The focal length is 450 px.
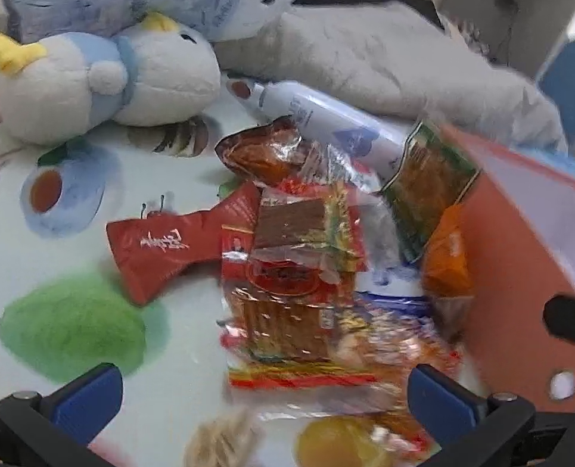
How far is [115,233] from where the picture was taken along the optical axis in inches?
10.95

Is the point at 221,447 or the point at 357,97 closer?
the point at 221,447

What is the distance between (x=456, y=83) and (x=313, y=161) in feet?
1.33

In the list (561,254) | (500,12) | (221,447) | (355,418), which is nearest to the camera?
(221,447)

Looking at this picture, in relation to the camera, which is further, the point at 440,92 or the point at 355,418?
the point at 440,92

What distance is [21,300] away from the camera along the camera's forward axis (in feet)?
0.79

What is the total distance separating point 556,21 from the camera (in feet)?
5.44

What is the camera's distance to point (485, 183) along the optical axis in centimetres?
35.9

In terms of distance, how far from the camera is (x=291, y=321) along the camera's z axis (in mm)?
307

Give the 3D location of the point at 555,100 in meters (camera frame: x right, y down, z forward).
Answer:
(1.215, -0.622, 1.701)

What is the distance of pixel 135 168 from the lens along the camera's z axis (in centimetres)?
38.0

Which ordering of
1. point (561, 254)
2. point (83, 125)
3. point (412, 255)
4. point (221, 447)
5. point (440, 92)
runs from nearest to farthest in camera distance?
point (221, 447), point (83, 125), point (412, 255), point (561, 254), point (440, 92)

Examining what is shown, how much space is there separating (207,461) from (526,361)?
24.0cm

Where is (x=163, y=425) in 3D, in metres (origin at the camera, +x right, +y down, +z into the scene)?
(-0.067, 0.103, 0.220)

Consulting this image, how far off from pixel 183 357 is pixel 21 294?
0.367 feet

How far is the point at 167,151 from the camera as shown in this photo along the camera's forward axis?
41.4cm

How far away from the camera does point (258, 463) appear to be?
0.22 m

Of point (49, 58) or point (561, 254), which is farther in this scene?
point (561, 254)

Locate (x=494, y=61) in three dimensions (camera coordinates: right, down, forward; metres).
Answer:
(1.045, -0.883, 1.971)

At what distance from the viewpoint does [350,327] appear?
0.32 m

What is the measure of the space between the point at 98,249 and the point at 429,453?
0.27 metres

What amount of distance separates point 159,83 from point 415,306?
29.0 centimetres

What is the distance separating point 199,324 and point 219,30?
1.153 feet
